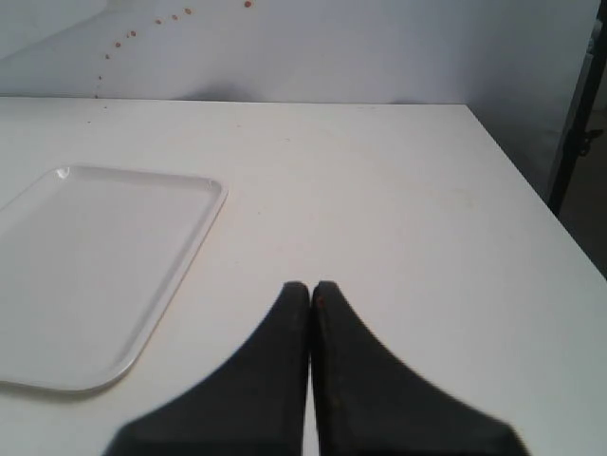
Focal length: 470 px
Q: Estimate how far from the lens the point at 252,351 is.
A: 0.082 m, roughly.
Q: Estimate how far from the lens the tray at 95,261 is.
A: 0.407 m, roughly.
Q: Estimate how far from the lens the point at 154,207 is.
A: 0.479 m, roughly.
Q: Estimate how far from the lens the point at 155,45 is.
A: 0.694 m, roughly.
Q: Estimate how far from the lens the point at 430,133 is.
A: 0.653 m, roughly.
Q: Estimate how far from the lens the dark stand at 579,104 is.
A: 0.716 m, roughly.
